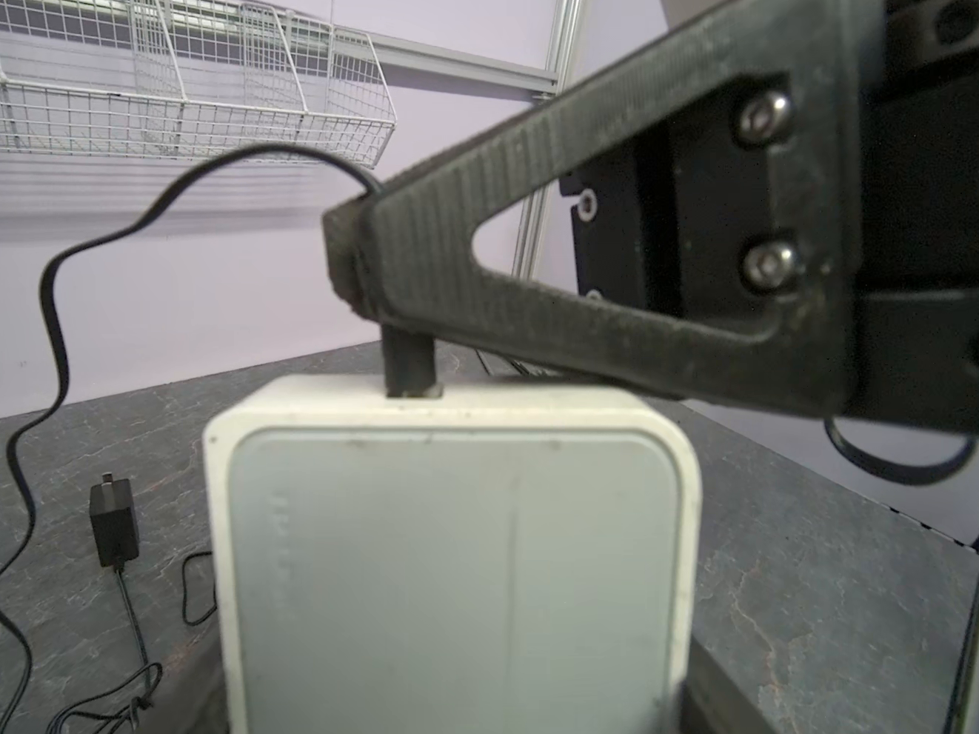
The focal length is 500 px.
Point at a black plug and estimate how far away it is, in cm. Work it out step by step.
Position in the image: (113, 509)
Edge pixels: (106, 473), (119, 567)
Span in the image = sqrt((119 - 106)^2 + (567 - 473)^2) = 95 px
Physical span: about 6.8 cm
Depth = focal length * physical span / span in the image = 500 * 6.8 / 95 = 35.8 cm
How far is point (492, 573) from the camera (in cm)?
7.3
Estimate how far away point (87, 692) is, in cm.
30.6
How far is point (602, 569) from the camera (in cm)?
7.3
